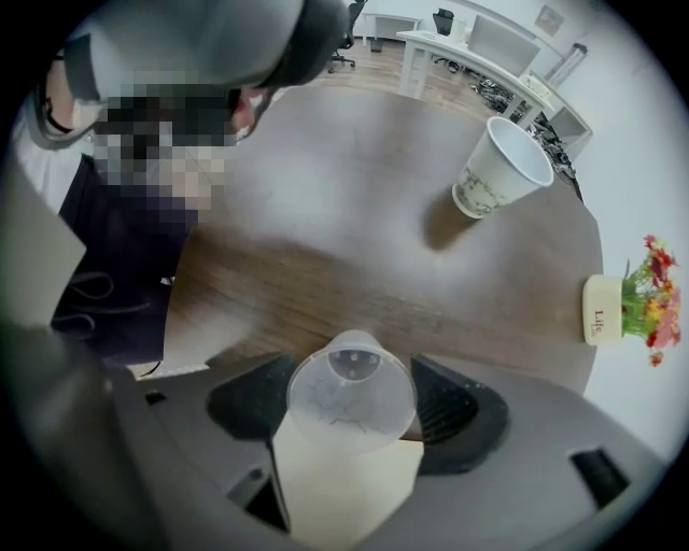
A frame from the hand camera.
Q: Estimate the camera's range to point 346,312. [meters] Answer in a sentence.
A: From the viewpoint of this photo, point 346,312 is 0.147 m away.
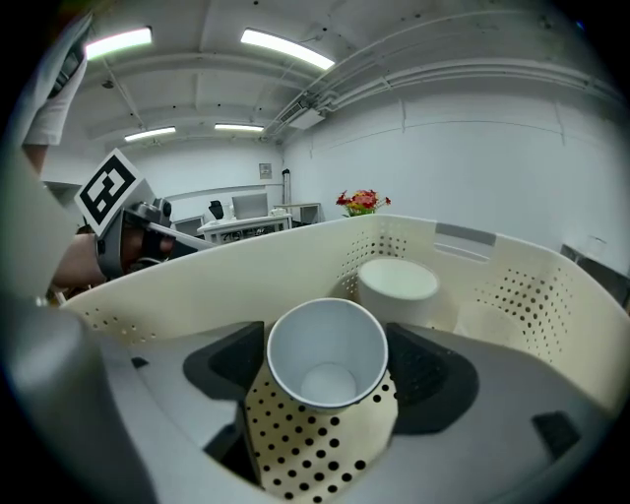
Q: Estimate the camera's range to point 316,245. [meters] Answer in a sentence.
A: From the viewpoint of this photo, point 316,245 is 0.147 m away.
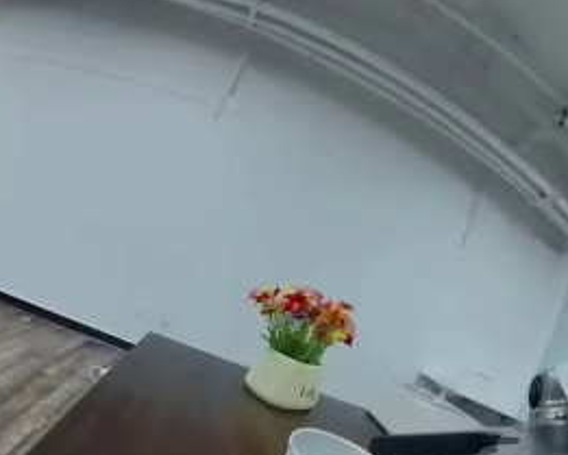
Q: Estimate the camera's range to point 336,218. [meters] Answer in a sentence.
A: From the viewpoint of this photo, point 336,218 is 2.845 m away.
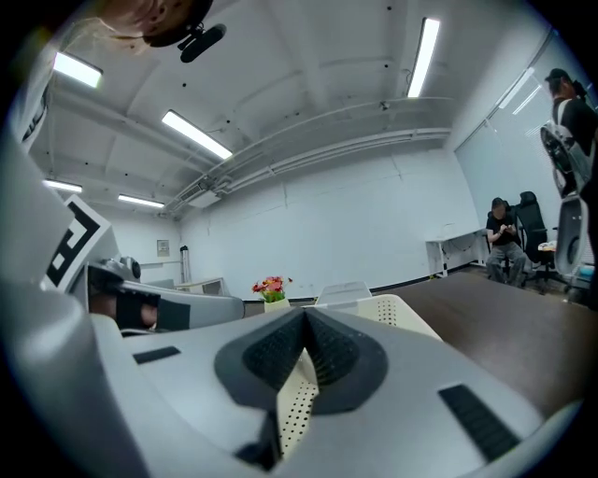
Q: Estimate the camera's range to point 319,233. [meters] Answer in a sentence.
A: From the viewpoint of this photo, point 319,233 is 2.798 m away.
